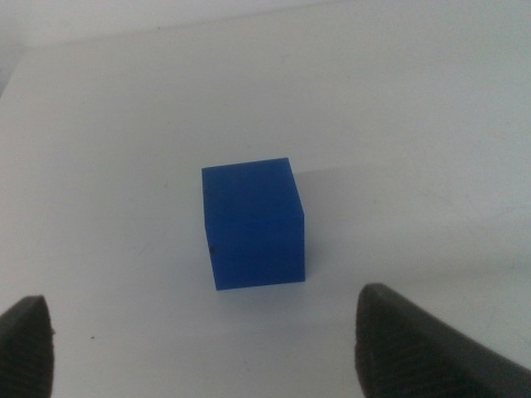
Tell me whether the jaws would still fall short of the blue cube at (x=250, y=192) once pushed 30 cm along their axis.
No.
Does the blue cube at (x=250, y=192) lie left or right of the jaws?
Hmm, right.
